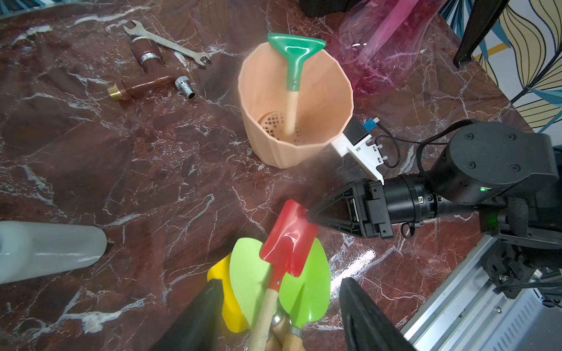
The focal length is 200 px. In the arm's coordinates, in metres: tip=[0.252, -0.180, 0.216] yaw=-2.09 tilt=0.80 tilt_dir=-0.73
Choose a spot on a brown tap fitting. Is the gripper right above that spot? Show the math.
Brown tap fitting: pixel (161, 76)
Going straight down, the gripper lands at: (252, 257)
Offset right in the picture ≈ -0.152 m
Offset up in the picture ≈ 0.253 m
Picture right, in the arm's axes = (cos(yaw), sin(yaw)) = (cos(-2.09), sin(-2.09)) = (-0.496, -0.868)
Picture up, in the arm's axes = (-sin(yaw), cos(yaw)) = (0.868, -0.496)
Move = offset right × picture right + offset up × picture up = -0.152 × (-0.496, -0.868) + 0.253 × (0.868, -0.496) = (0.295, 0.006) m
Goal = tip + move = (0.252, -0.180) + (0.295, 0.006) = (0.547, -0.174) m
Distance to move = √(0.295² + 0.006²) = 0.295 m
Lined up (within 0.02 m)? 0.295 ≥ 0.02, so no
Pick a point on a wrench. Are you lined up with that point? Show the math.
Wrench: pixel (137, 31)
Going straight down, the gripper lands at: (252, 257)
Offset right in the picture ≈ -0.208 m
Offset up in the picture ≈ 0.344 m
Picture right, in the arm's axes = (cos(yaw), sin(yaw)) = (cos(-2.09), sin(-2.09)) = (-0.496, -0.868)
Picture up, in the arm's axes = (-sin(yaw), cos(yaw)) = (0.868, -0.496)
Move = offset right × picture right + offset up × picture up = -0.208 × (-0.496, -0.868) + 0.344 × (0.868, -0.496) = (0.402, 0.010) m
Goal = tip + move = (0.252, -0.180) + (0.402, 0.010) = (0.654, -0.170) m
Distance to move = √(0.402² + 0.010²) = 0.402 m
Lined up (within 0.02 m)? 0.402 ≥ 0.02, so no
